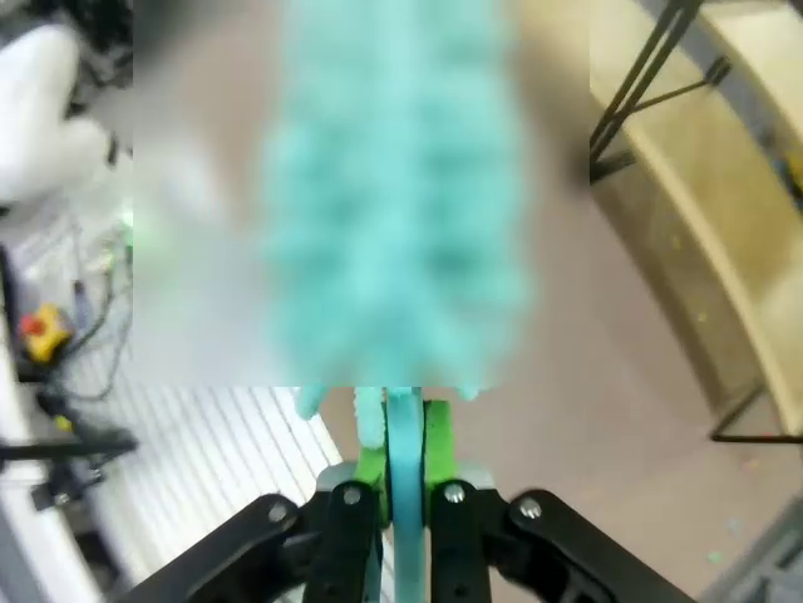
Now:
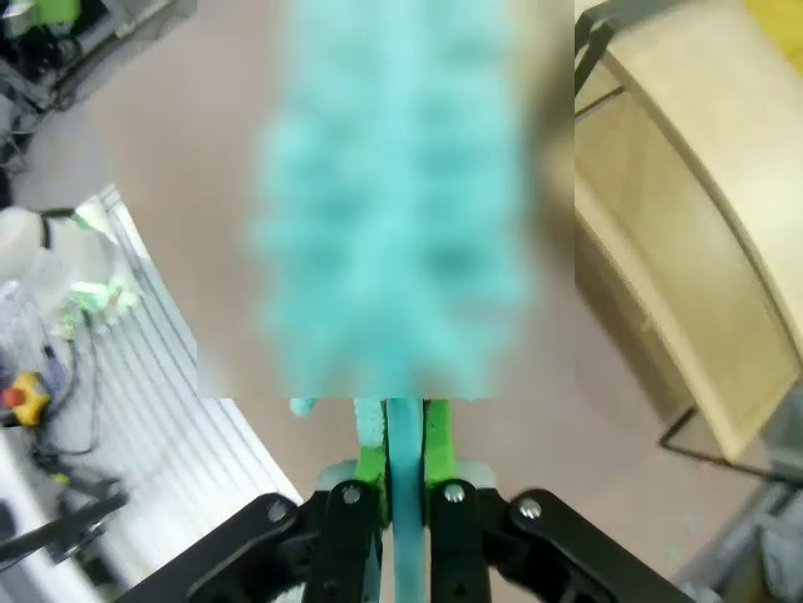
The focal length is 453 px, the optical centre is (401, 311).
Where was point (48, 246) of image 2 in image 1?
[111, 162]
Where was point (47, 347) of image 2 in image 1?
[77, 283]
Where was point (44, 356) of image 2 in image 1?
[72, 291]
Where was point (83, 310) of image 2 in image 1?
[127, 246]
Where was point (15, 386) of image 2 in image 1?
[35, 315]
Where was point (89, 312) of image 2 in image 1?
[132, 249]
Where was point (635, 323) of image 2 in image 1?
[691, 309]
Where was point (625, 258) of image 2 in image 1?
[700, 223]
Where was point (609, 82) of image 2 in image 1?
[686, 74]
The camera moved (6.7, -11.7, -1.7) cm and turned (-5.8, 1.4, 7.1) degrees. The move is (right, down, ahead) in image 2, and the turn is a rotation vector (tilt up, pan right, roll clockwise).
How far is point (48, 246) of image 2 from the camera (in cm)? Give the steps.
Match in image 1: (111, 162)
Lens distortion: too large to triangulate
Estimated depth ≈ 54.1 cm
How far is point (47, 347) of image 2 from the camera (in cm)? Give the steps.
Match in image 1: (77, 283)
Lens distortion: too large to triangulate
Estimated depth ≈ 70.3 cm
